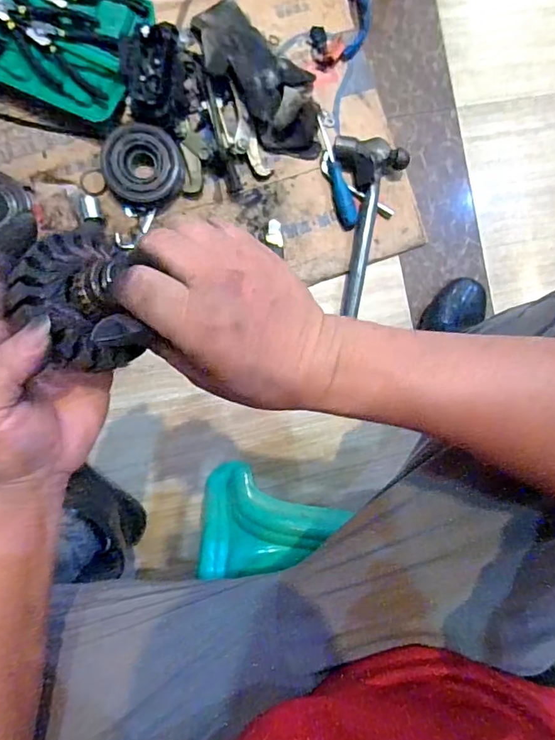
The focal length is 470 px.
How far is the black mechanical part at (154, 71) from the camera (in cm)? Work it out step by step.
Edges: (154, 24), (173, 134)
Actual span parallel to the image plane: about 15.9 cm
Span in the image = sqrt((173 - 154)^2 + (134 - 24)^2) = 112 px
Distance = focal length * actual span / span in the image = 470 * 15.9 / 112 = 66.7 cm
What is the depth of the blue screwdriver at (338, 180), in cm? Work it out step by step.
Edges: (317, 116), (353, 230)
Actual span parallel to the image plane: about 19.1 cm
Span in the image = sqrt((353 - 317)^2 + (230 - 116)^2) = 120 px
Distance = focal length * actual span / span in the image = 470 * 19.1 / 120 = 74.8 cm
